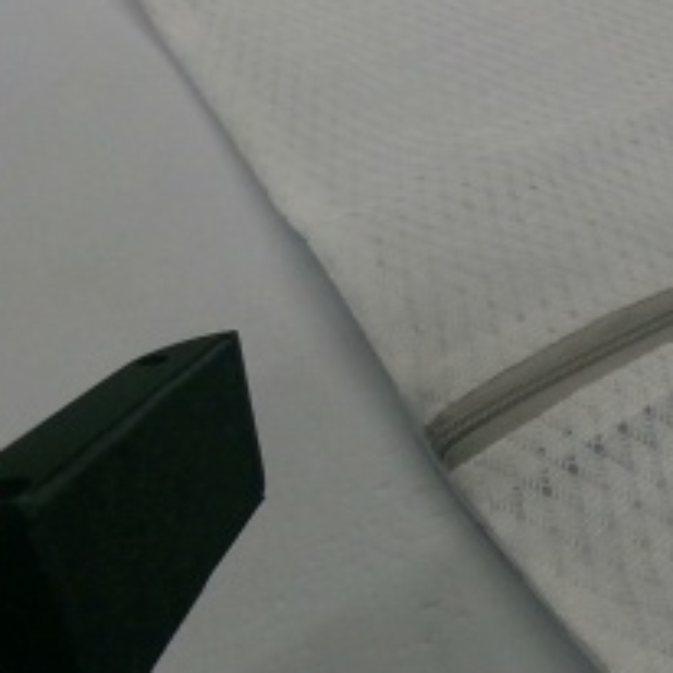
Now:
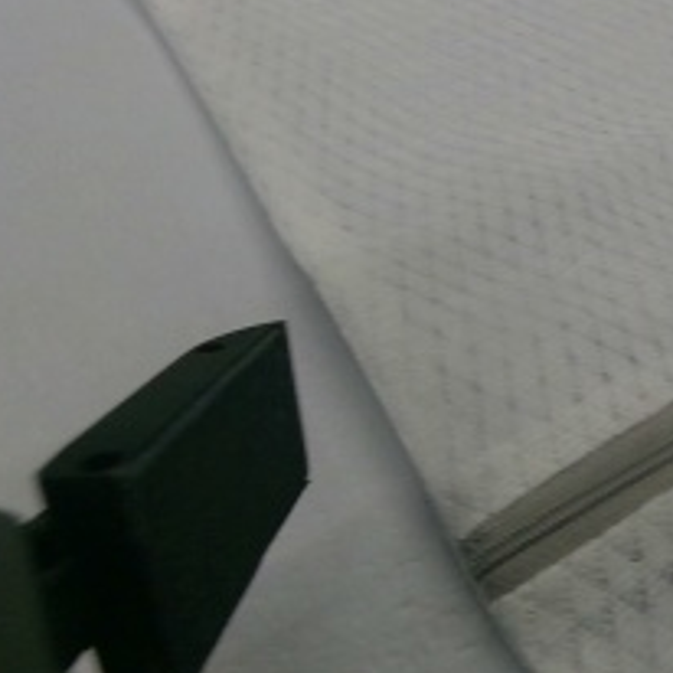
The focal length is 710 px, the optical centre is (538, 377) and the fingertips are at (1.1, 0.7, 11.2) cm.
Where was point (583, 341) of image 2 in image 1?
[525, 276]
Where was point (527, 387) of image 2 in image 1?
[479, 310]
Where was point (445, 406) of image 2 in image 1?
[413, 326]
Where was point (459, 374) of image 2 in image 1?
[424, 303]
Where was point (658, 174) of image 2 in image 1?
[593, 156]
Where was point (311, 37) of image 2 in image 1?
[303, 58]
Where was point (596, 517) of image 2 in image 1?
[534, 402]
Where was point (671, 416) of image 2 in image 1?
[596, 329]
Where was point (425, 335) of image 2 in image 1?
[397, 275]
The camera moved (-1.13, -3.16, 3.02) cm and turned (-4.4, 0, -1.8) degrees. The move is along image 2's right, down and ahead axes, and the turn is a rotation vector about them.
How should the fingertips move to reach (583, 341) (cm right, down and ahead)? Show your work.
In image 1: (525, 276)
Lens distortion: small
With the camera's turn undone = (525, 276) rotated by (4.4, 0, 1.8) degrees = (529, 219)
Shift in y = 219 − 341 = -122 px
Pixels from centre = 219 − 377 = -158 px
Depth = (focal length × move down − pixels from centre × move ahead) ÷ shift = (710 × (-3.16) − (-158) × 3.02) ÷ (-122) = (-2243.6 − (-477.16)) ÷ (-122) = -1766.44 ÷ (-122) = 14.5 cm
Right of the camera = (x − centre x) × depth ÷ focal length = (583 − 538) × 14.5 ÷ 710 = 0.9 cm
Down from the camera = (y − centre y) × depth ÷ focal length = (341 − 377) × 14.5 ÷ 710 = -0.7 cm
From the fingertips = (right, down, depth) − fingertips = (0.9, -0.7, 14.5) − (1.1, 0.7, 11.2) = (-0.2, -1.4, 3.3) cm
Between the fingers? no
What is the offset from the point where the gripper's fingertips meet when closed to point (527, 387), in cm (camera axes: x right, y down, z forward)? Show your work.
In image 1: (479, 310)
Lens distortion: small
With the camera's turn undone = (479, 310) rotated by (4.4, 0, 1.8) degrees = (481, 253)
Shift in y = 253 − 387 = -134 px
Pixels from centre = 253 − 377 = -124 px
Depth = (focal length × move down − pixels from centre × move ahead) ÷ shift = (710 × (-3.16) − (-124) × 3.02) ÷ (-134) = (-2243.6 − (-374.48)) ÷ (-134) = -1869.12 ÷ (-134) = 13.9 cm
Right of the camera = (x − centre x) × depth ÷ focal length = (527 − 538) × 13.9 ÷ 710 = -0.2 cm
Down from the camera = (y − centre y) × depth ÷ focal length = (387 − 377) × 13.9 ÷ 710 = 0.2 cm
From the fingertips = (right, down, depth) − fingertips = (-0.2, 0.2, 13.9) − (1.1, 0.7, 11.2) = (-1.3, -0.5, 2.7) cm
Between the fingers? no
